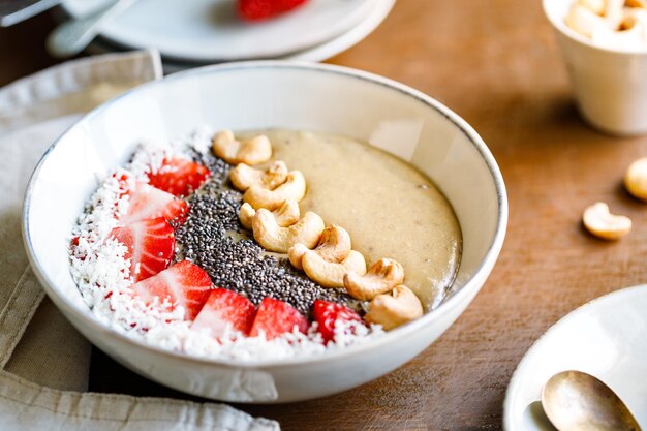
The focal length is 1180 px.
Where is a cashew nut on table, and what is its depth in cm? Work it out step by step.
Location: (605, 222)
Edges: (583, 214), (628, 232)
Span in the image = √((628 − 583)² + (232 − 214)²) = 48 px
Actual span ≈ 1.9 cm
Distance = focal length × actual span ÷ span in the image = 1180 × 1.9 ÷ 48 = 46.7 cm
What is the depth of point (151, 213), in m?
0.432
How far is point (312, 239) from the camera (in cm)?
42.0
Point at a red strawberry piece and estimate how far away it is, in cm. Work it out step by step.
Location: (178, 287)
Edges: (132, 287), (211, 288)
Span in the image = √((211 − 132)² + (288 − 287)²) = 79 px
Actual span ≈ 2.6 cm
Distance = focal length × actual span ÷ span in the image = 1180 × 2.6 ÷ 79 = 38.8 cm
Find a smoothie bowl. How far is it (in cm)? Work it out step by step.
Location: (267, 227)
Edges: (27, 240), (506, 219)
Span in the image = √((506 − 27)² + (240 − 219)²) = 479 px
Actual span ≈ 17.2 cm
Distance = focal length × actual span ÷ span in the image = 1180 × 17.2 ÷ 479 = 42.4 cm
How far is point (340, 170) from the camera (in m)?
0.458
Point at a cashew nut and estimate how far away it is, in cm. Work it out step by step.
Location: (285, 235)
Edges: (252, 231), (322, 231)
Span in the image = 322 − 252 = 70 px
Actual span ≈ 2.5 cm
Distance = focal length × actual span ÷ span in the image = 1180 × 2.5 ÷ 70 = 42.1 cm
